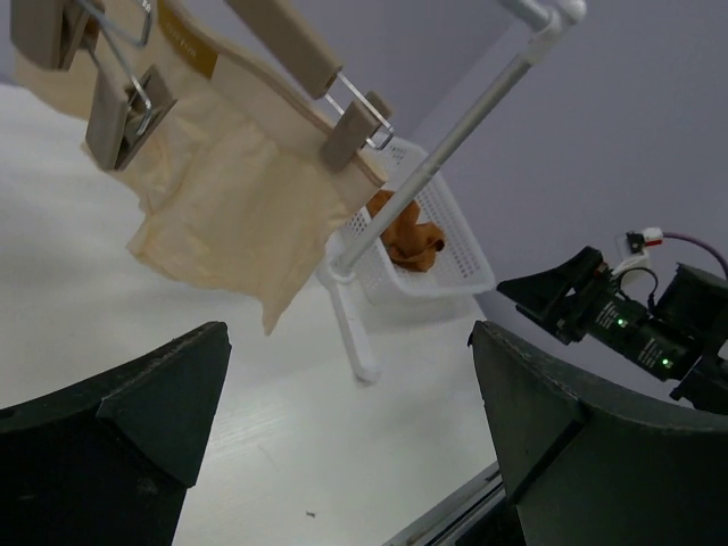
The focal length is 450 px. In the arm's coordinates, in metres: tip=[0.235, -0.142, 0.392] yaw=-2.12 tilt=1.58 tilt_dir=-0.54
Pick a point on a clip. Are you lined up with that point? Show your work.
Clip: at (357, 125)
Where the gripper would land if it went straight down: (120, 527)
Offset right in the picture ≈ 0.015 m
Offset up in the picture ≈ 0.170 m
Picture right, in the arm's axes = (cos(yaw), sin(yaw)) = (cos(-2.12), sin(-2.12)) = (-0.522, -0.853)
Picture up, in the arm's axes = (-sin(yaw), cos(yaw)) = (0.853, -0.522)
Move = offset right · picture right + offset up · picture up = 0.015 · (-0.522, -0.853) + 0.170 · (0.853, -0.522) = (0.137, -0.102) m
Target = tip + move = (0.235, -0.142) + (0.137, -0.102) = (0.372, -0.244) m
Distance to move = √(0.137² + (-0.102)²) = 0.171 m
Lined up (within 0.02 m)? 0.171 ≥ 0.02, so no
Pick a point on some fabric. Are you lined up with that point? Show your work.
Fabric: at (241, 201)
Where the gripper would land if it went straight down: (120, 527)
Offset right in the picture ≈ -0.019 m, ignoring height (the point only appears right of the landing spot because of the viewpoint)
Offset up in the picture ≈ 0.185 m
Picture right, in the arm's axes = (cos(yaw), sin(yaw)) = (cos(-2.12), sin(-2.12)) = (-0.522, -0.853)
Picture up, in the arm's axes = (-sin(yaw), cos(yaw)) = (0.853, -0.522)
Move = offset right · picture right + offset up · picture up = -0.019 · (-0.522, -0.853) + 0.185 · (0.853, -0.522) = (0.168, -0.080) m
Target = tip + move = (0.235, -0.142) + (0.168, -0.080) = (0.403, -0.222) m
Distance to move = √(0.168² + (-0.080)²) = 0.186 m
Lined up (within 0.02 m)? 0.186 ≥ 0.02, so no
